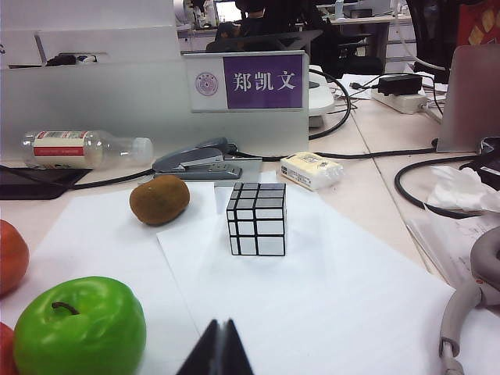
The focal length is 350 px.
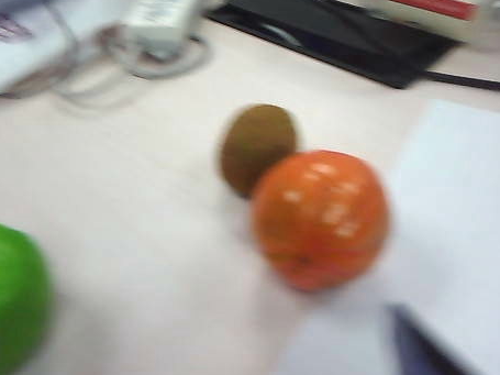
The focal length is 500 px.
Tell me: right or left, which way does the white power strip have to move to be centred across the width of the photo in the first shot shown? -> Left.
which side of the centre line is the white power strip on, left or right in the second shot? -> Left.
